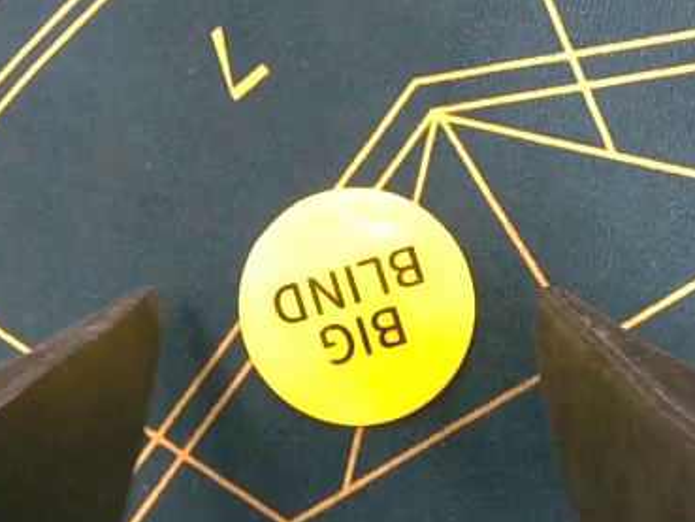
Comparing point (x=76, y=283) and point (x=622, y=377), the smaller distance from the camera belongs to point (x=622, y=377).
Measured from the camera, point (x=268, y=455) is 17 cm away.
Relative to the camera, point (x=358, y=417) sits at a depth of 16 cm.
distance from point (x=358, y=417) to point (x=622, y=377) is roughly 7 cm
